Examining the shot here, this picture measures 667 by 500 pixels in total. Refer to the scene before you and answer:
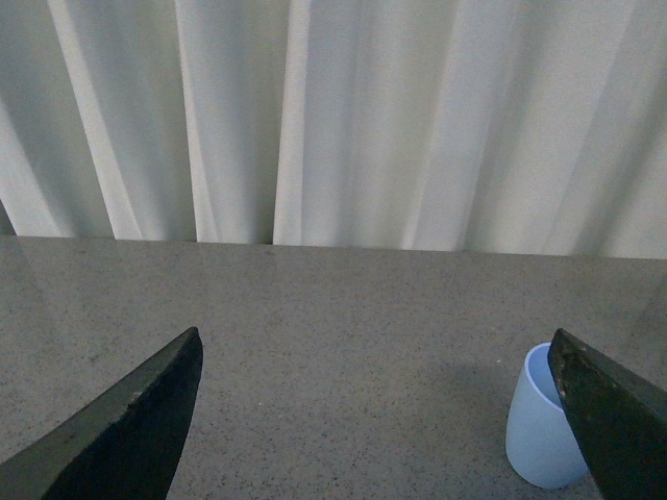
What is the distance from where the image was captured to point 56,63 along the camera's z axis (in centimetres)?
52.5

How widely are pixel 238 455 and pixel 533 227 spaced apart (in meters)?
0.52

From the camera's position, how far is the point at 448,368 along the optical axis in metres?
0.45

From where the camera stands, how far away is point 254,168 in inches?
23.73

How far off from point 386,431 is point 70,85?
1.869 ft

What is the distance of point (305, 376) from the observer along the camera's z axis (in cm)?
43.1

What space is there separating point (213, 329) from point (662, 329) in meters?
0.55

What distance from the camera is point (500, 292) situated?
1.875 ft

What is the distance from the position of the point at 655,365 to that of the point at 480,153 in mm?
328

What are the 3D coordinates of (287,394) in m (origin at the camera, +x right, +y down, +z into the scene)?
(-0.045, 0.137, 0.411)

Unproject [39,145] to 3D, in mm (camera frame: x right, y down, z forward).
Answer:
(-413, -156, 579)

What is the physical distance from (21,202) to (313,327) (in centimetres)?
49.0

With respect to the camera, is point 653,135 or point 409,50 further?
point 653,135

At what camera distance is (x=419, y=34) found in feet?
1.64

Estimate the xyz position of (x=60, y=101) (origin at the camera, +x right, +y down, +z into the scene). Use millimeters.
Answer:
(-367, -209, 556)

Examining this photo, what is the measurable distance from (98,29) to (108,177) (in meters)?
0.19

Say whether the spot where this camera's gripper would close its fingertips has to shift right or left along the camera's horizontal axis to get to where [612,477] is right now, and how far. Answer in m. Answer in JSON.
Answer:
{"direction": "right", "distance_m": 0.045}

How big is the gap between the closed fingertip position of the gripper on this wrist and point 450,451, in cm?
31.5

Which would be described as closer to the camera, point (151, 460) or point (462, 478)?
point (151, 460)

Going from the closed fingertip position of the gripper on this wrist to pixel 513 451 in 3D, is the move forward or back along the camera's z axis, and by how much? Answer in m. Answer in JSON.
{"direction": "forward", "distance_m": 0.241}

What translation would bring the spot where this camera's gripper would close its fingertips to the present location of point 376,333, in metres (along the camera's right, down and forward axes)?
(0.043, 0.070, 0.390)

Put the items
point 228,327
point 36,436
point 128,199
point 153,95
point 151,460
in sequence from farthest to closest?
point 128,199 > point 153,95 > point 228,327 > point 36,436 > point 151,460

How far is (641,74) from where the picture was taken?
20.33 inches

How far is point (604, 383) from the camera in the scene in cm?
8.0

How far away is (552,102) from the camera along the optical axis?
53.0cm

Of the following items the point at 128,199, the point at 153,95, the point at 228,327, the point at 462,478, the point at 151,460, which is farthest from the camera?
the point at 128,199

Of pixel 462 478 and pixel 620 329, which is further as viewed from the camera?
pixel 620 329
